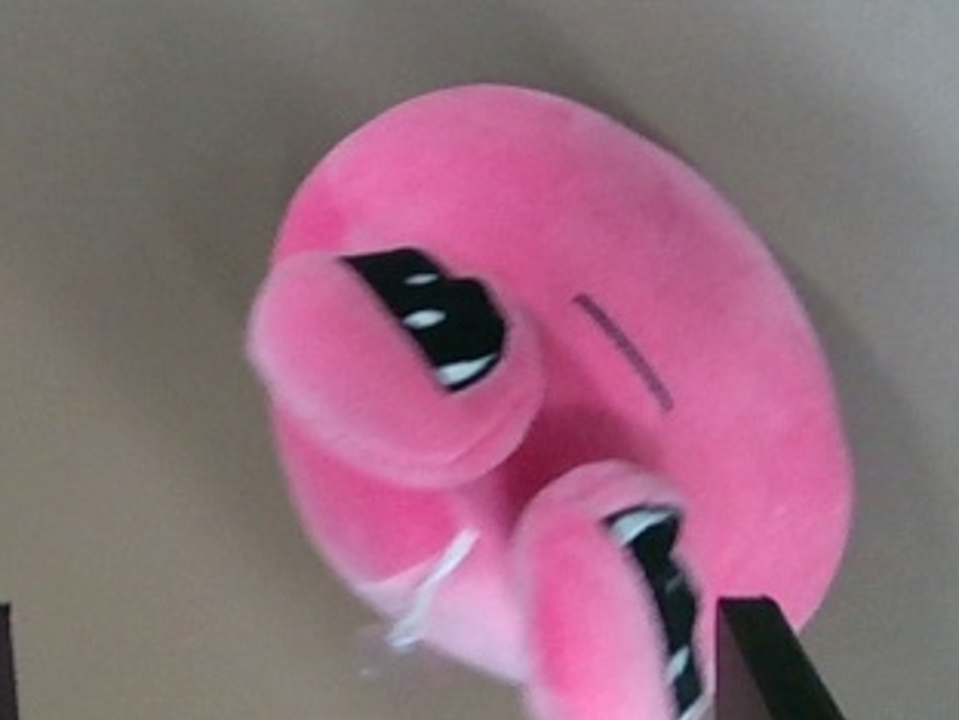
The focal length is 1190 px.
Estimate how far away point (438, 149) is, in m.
0.317
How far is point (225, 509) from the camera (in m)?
0.461
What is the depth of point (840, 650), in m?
0.385
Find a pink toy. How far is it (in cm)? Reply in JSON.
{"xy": [542, 367], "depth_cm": 27.0}
